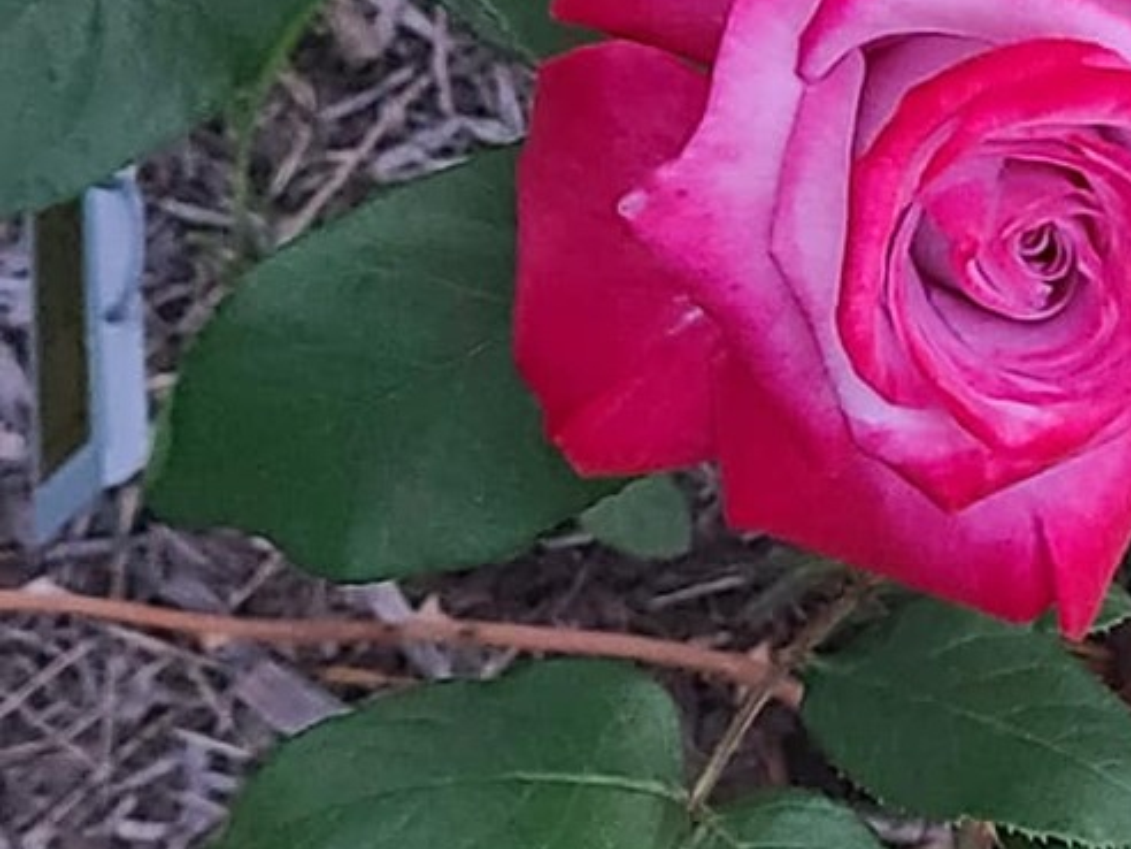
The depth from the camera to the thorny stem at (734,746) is 0.518 m.
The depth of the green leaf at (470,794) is 0.482 m.
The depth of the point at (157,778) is 0.758 m.
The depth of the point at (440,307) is 0.462 m.
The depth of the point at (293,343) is 0.459 m.
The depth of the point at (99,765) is 0.755 m.
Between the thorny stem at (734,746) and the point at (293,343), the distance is 0.094 m.
